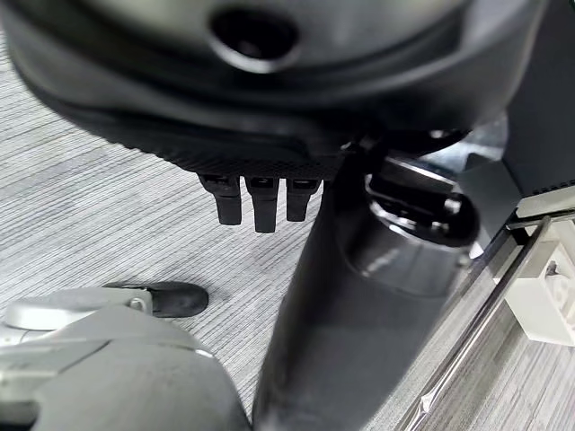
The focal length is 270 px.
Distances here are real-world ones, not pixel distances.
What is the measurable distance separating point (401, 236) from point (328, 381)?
0.159ft

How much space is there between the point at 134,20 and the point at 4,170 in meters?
0.730

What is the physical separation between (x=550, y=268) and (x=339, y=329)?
1132mm

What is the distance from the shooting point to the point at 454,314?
2.880ft

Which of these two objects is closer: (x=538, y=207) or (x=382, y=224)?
(x=382, y=224)

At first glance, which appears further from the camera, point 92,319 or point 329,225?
point 92,319

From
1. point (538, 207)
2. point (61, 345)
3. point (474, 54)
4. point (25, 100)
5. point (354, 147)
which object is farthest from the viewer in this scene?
point (538, 207)

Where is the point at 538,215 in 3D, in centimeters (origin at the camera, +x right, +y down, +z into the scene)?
(83.1, -3.9, 95.2)

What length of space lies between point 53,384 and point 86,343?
0.090ft

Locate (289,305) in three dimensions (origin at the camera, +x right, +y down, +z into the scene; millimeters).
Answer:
(-4, 25, 87)

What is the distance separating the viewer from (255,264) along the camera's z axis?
0.677m

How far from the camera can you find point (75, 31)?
42 millimetres

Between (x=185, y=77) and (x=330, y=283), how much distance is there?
55 millimetres

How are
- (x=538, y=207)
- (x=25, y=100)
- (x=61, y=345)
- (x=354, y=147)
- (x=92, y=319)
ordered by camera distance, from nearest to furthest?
(x=354, y=147), (x=61, y=345), (x=92, y=319), (x=25, y=100), (x=538, y=207)

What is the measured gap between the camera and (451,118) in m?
0.057

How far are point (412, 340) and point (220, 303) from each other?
0.623 metres

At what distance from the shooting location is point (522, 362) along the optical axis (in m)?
0.983

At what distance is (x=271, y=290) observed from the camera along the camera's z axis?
0.684 m

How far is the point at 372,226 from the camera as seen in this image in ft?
0.207

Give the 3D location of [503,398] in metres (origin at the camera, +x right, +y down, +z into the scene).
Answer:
(0.686, 0.583, 0.918)

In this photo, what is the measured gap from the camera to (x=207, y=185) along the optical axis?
0.120m

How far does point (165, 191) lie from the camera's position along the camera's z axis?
24.42 inches
